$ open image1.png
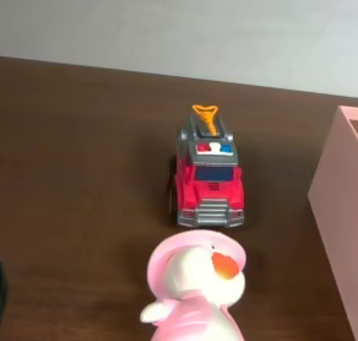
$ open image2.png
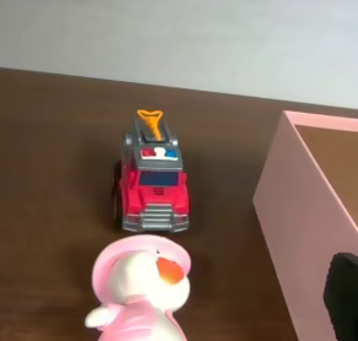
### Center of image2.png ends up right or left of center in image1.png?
right

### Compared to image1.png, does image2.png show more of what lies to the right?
yes

